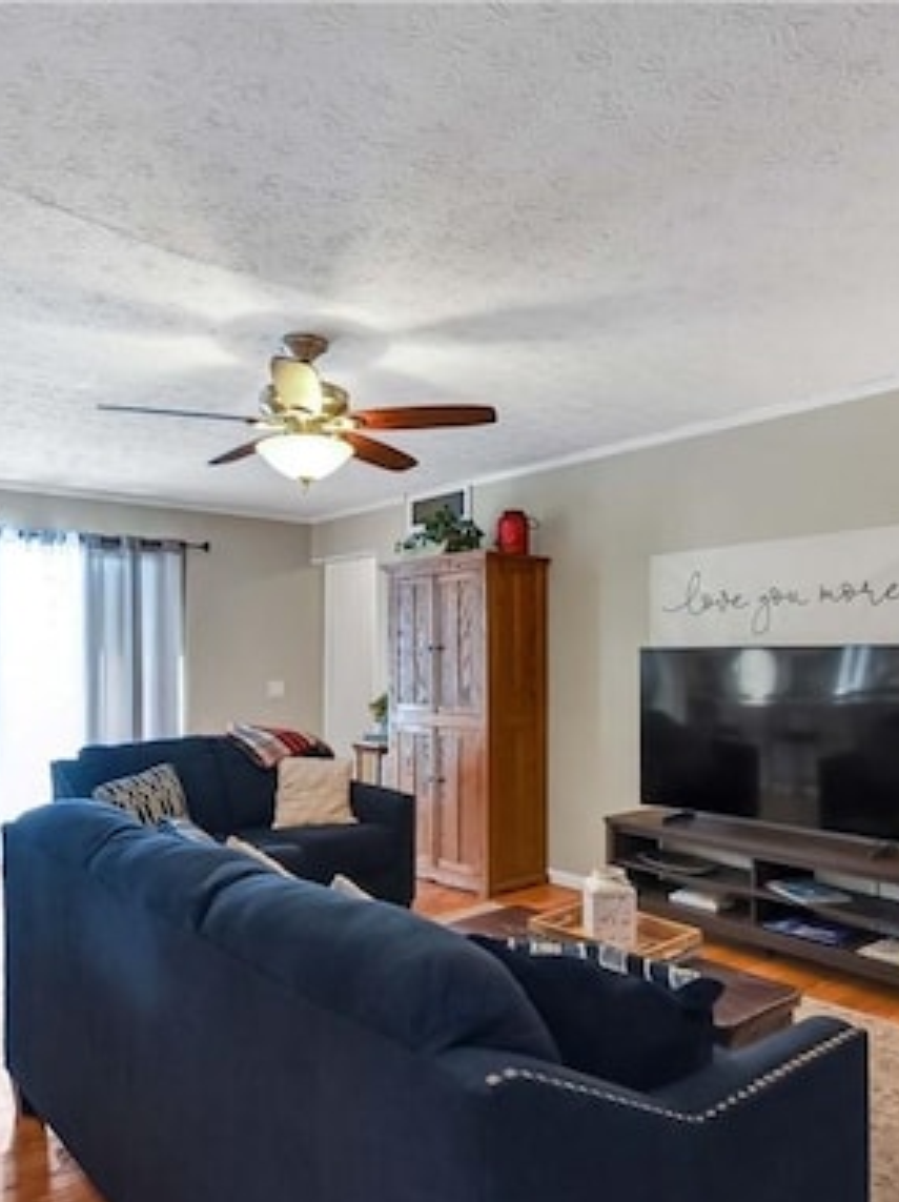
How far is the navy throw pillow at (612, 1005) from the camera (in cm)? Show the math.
Edge pixels: (469, 938), (723, 986)
Physical size ≈ 38.4 cm
Apparent size = sqrt((723 - 469)^2 + (986 - 938)^2) = 258 px
Focal length ≈ 920 px
Depth = focal length * physical size / apparent size = 920 * 38.4 / 258 = 136.9 cm
